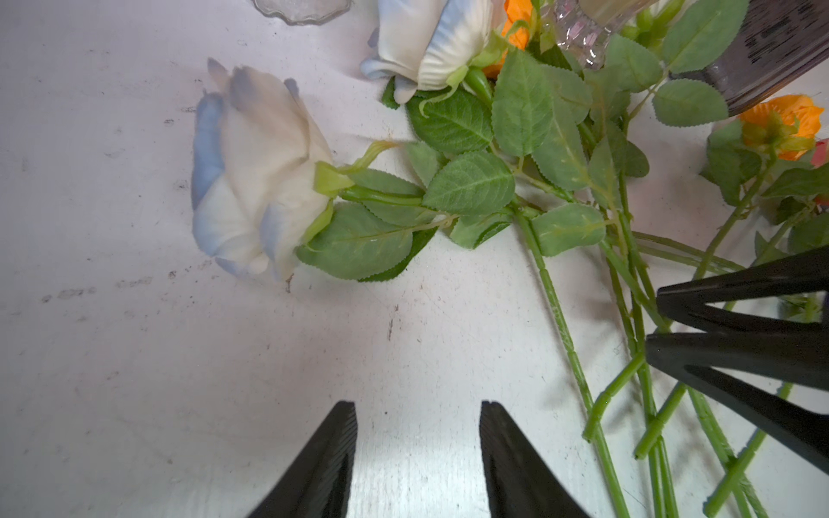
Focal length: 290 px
Query: If the gripper moves 8 cm in the direction it points, is it still short of the white-blue rose at (260, 144), or not? Return a boolean.
Result: False
Query: What is the up/down distance the TCP must travel in the tool frame to align with the white-blue rose at (260, 144)? [cm] No need to be exact.
Result: Up: 8 cm.
Query: Does the end effector need a leftward or rightward shift to align with the white-blue rose at (260, 144)?
Result: Left.
